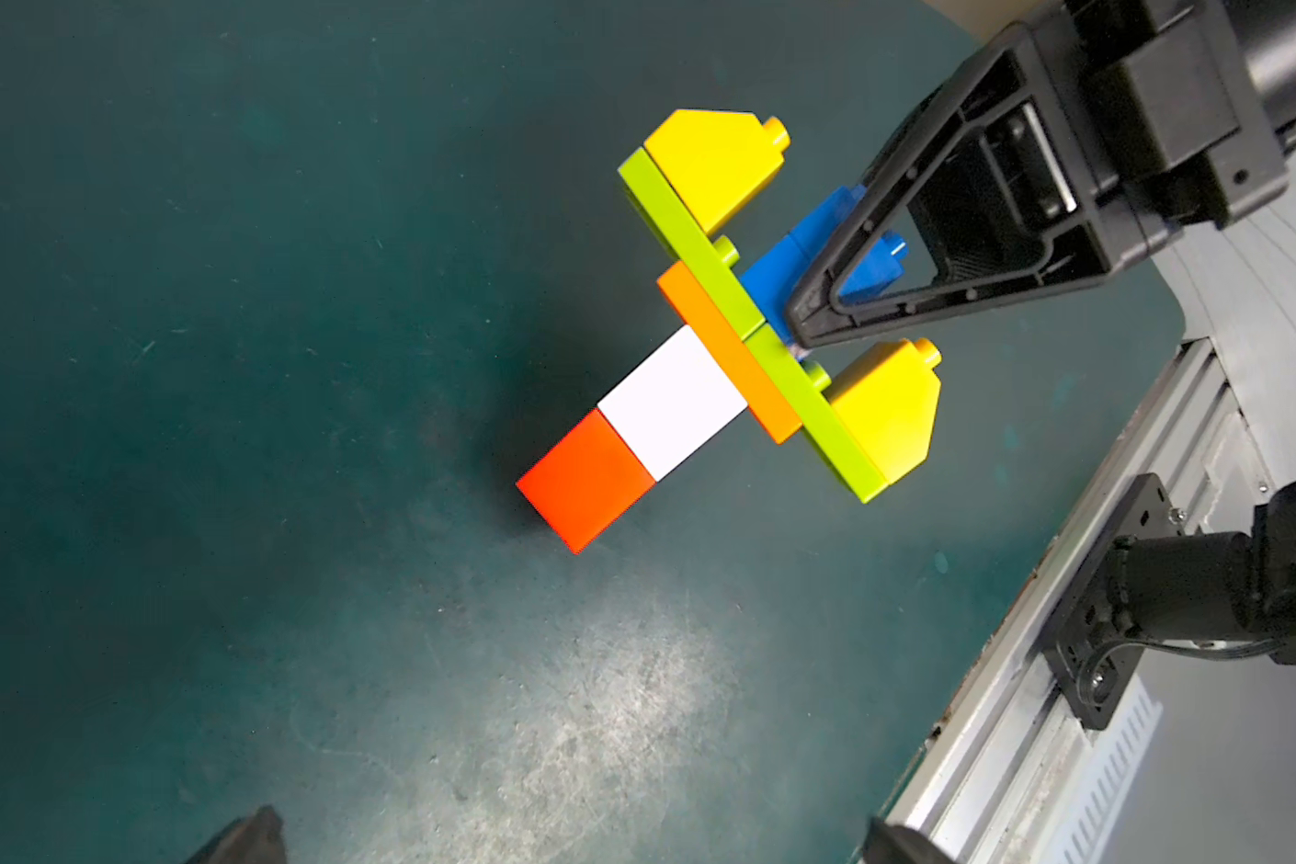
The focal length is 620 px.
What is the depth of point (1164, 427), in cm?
48.0
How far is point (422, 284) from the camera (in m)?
0.235
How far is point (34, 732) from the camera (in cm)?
16.8
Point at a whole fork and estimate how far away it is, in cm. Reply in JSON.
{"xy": [676, 398], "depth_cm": 20.0}
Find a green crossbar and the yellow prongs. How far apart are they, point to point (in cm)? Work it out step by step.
Green crossbar: pixel (690, 236), depth: about 18.1 cm
Yellow prongs: pixel (717, 164), depth: about 17.9 cm
Difference in the image plane: about 2.0 cm
Depth difference = 18.1 - 17.9 = 0.2 cm
Distance = sqrt(difference in the image plane^2 + depth difference^2) = sqrt(2.0^2 + 0.2^2) = 2.0 cm
